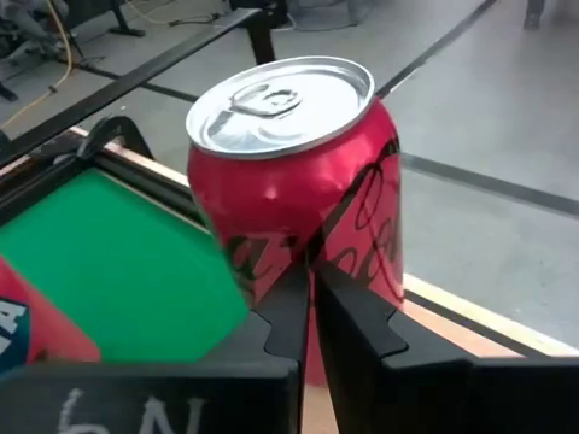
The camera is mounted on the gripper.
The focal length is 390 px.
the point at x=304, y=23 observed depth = 117.5in
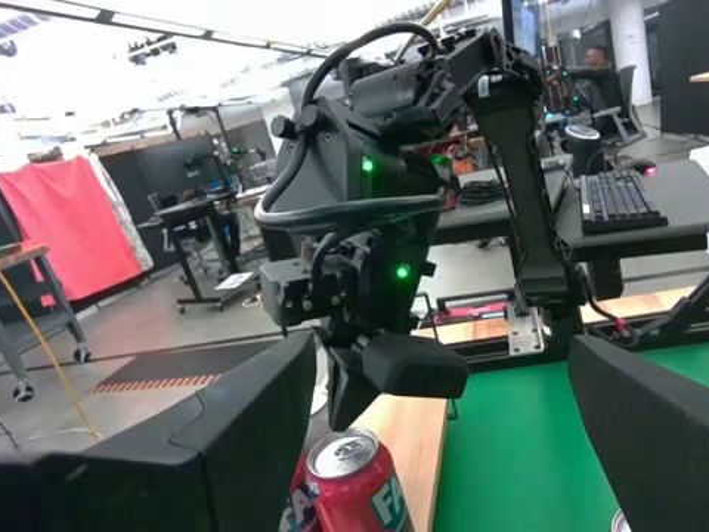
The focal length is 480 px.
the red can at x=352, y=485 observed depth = 12.9in
